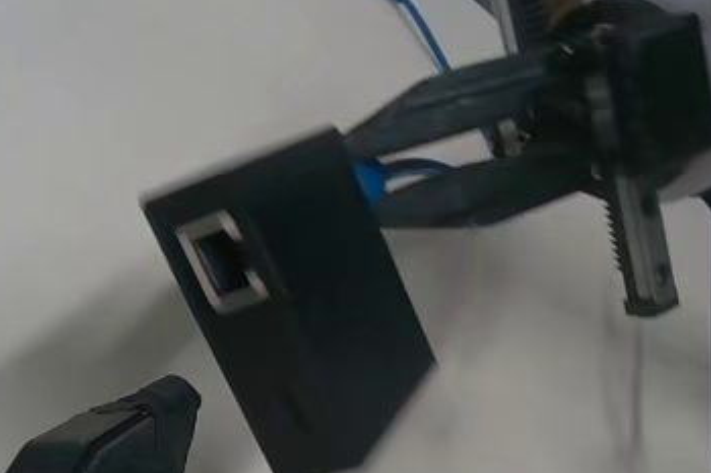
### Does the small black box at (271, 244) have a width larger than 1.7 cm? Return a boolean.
True

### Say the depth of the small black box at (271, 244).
13.2 cm

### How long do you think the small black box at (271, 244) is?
5.4 cm

